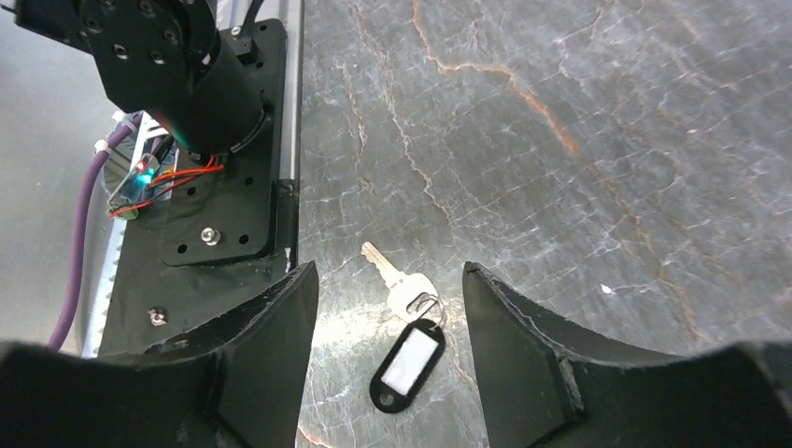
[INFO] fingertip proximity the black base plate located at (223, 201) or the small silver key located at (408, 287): the small silver key
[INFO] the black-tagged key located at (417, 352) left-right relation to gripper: right
